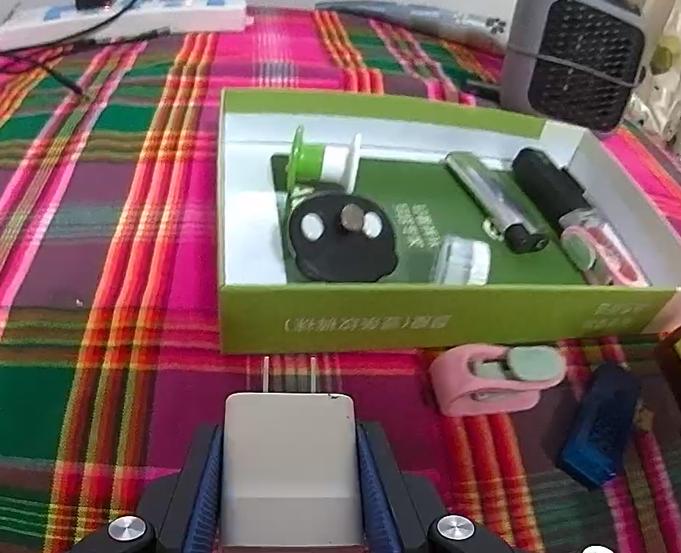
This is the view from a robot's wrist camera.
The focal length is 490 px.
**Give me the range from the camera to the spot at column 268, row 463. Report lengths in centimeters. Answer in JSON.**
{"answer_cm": 10.4}

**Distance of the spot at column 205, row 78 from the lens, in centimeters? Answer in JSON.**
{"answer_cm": 31.8}

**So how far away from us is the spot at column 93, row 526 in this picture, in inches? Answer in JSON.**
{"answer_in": 4.5}

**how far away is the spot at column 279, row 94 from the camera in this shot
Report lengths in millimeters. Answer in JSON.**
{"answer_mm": 245}

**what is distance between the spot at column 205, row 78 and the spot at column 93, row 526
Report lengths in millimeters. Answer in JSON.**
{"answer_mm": 298}

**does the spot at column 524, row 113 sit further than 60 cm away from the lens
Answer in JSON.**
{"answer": false}

